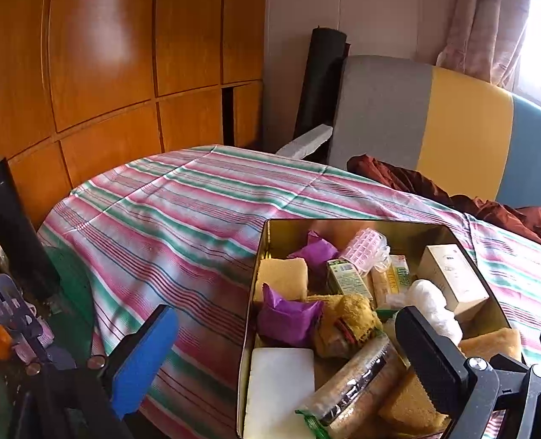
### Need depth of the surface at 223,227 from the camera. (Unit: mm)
About 416 mm from the camera.

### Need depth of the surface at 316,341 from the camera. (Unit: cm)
It's 21.8 cm away.

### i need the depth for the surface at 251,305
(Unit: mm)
Maybe 233 mm.

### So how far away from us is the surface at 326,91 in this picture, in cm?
Somewhere near 105.2 cm.

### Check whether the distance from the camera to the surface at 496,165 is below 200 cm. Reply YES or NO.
YES.

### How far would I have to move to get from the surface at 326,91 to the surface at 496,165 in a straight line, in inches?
Just about 31.5 in.

